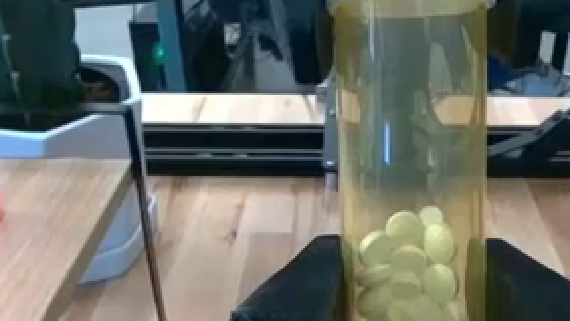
Camera distance of the spot at 319,258?
Answer: ~0.095 metres
Compute the depth of the spot at 450,177 in camera coordinates.
Answer: ~0.094 metres
Where along the depth axis is the spot at 208,135, counting from the camera?
Answer: ~0.667 metres
Depth reading at the spot at 289,246?
Answer: ~0.531 metres
Next: the spot at 567,167 or the spot at 129,288, which is closer to the camera?
Answer: the spot at 129,288
I'd like the distance from the camera to the spot at 315,296.
Answer: ~0.081 metres
need distance the spot at 208,135 to the spot at 315,296
Answer: ~0.592 metres
